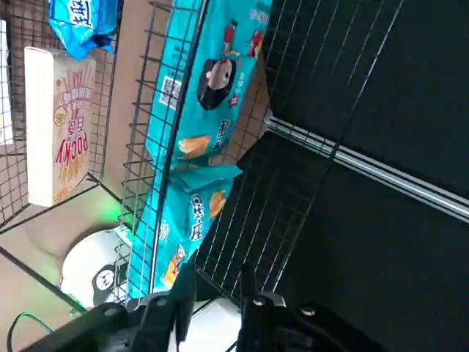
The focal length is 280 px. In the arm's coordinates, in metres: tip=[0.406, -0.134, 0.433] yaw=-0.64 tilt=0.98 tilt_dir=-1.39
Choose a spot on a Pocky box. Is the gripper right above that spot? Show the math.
Pocky box: at (58, 124)
Where the gripper would land: (52, 132)
Gap right in the picture ≈ 0.009 m
Gap up in the picture ≈ 0.003 m
Picture right, in the arm's axes = (cos(yaw), sin(yaw)) = (cos(-0.64), sin(-0.64)) = (0.802, -0.597)
Picture up, in the arm's axes = (-sin(yaw), cos(yaw)) = (0.597, 0.802)
Move = gap right × picture right + gap up × picture up = 0.009 × (0.802, -0.597) + 0.003 × (0.597, 0.802) = (0.009, -0.003) m
Target = tip + move = (0.406, -0.134) + (0.009, -0.003) = (0.415, -0.137) m
Distance to move = √(0.009² + (-0.003)²) = 0.009 m
Lined up (within 0.02 m)? 0.009 < 0.02, so yes
